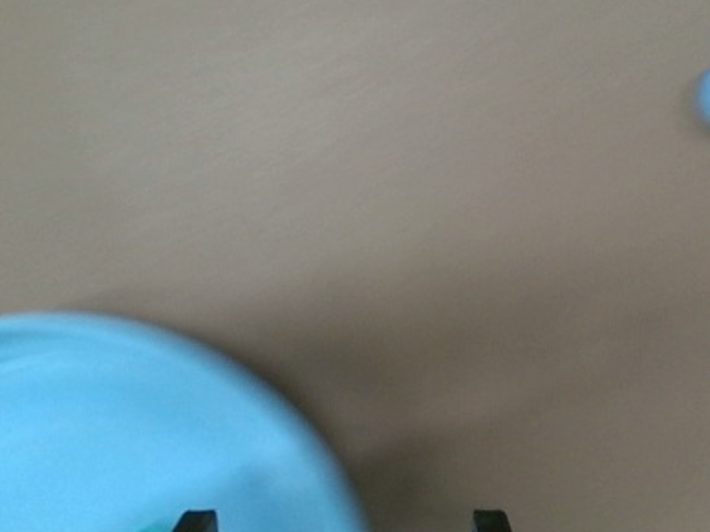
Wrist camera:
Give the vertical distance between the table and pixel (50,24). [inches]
About 0.0 inches
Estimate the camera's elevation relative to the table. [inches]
About 9.4 inches
